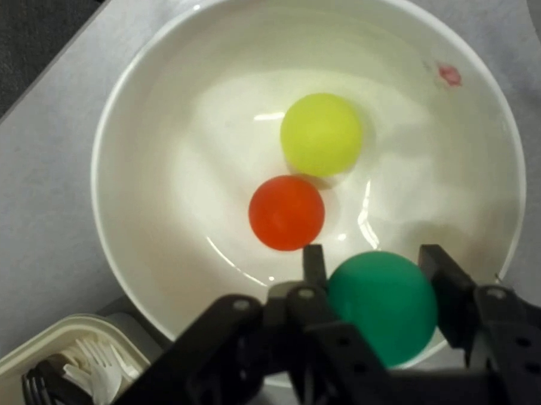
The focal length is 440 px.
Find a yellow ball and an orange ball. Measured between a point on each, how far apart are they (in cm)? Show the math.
Yellow ball: at (321, 135), depth ≈ 20.7 cm
Orange ball: at (285, 213), depth ≈ 22.4 cm
Difference in the image plane ≈ 4.1 cm
Depth difference = 22.4 - 20.7 = 1.7 cm
Total distance = √(difference in the image plane² + depth difference²) = √(4.1² + 1.7²) = 4.4 cm
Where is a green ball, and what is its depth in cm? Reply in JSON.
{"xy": [382, 316], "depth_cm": 14.8}
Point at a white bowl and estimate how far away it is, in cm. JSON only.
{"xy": [156, 149], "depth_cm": 20.9}
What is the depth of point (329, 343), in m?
0.10
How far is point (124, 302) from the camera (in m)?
0.30
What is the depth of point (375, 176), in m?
0.24
